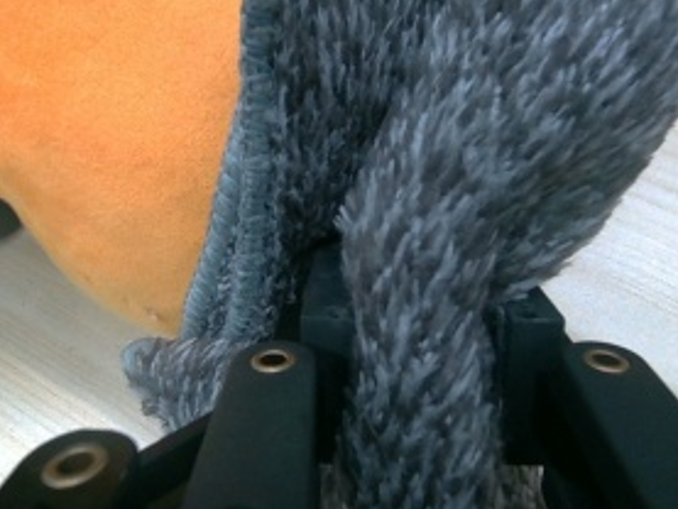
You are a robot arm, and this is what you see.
Let me know the depth of the grey fuzzy cloth cover at (527, 121). (Unit: centimeters)
roughly 6.3 centimeters

